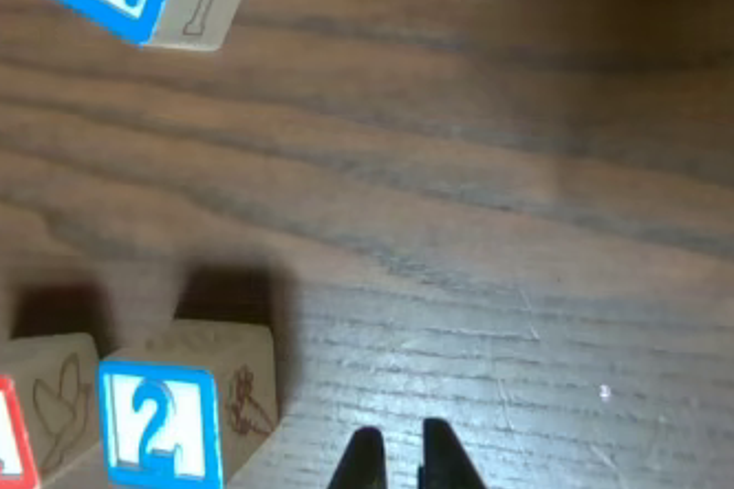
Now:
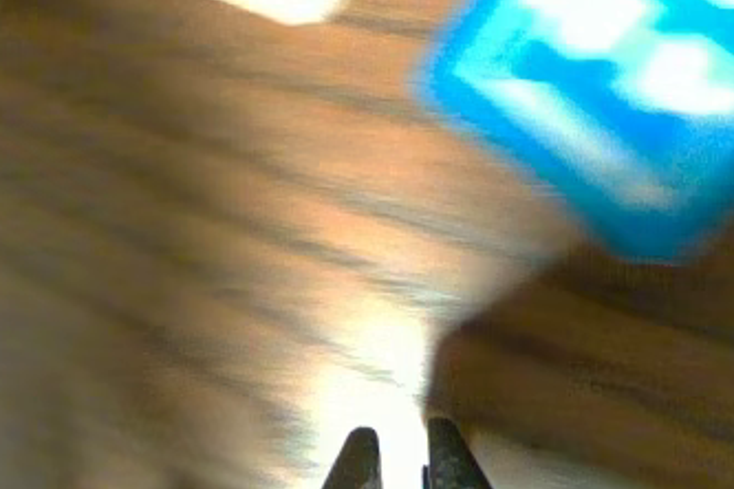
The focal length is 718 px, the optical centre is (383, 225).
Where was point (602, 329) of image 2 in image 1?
[204, 107]
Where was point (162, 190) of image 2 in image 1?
out of view
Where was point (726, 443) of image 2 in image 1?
[275, 154]
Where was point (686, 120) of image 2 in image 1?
out of view
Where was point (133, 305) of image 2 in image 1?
out of view
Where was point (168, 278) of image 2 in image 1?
out of view
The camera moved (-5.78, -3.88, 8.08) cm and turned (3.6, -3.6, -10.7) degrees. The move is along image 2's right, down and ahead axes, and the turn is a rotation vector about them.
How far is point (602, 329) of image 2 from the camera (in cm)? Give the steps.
In image 1: (204, 107)
Lens distortion: small
Without the rotation = (204, 107) rotated by (-3.6, 3.6, 10.7) degrees = (273, 128)
Parallax in x = 273 − 602 = -329 px
Pixels from centre = 273 − 383 = -110 px
Depth = (focal length × move right − pixels from centre × move ahead) / parallax = (718 × (-5.78) − (-110) × 8.08) / (-329) = (-4150.04 − (-888.8)) / (-329) = -3261.24 / (-329) = 9.9 cm
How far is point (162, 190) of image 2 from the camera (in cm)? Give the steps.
In image 1: out of view, so can't triangulate
Estimated depth ≈ 12.3 cm
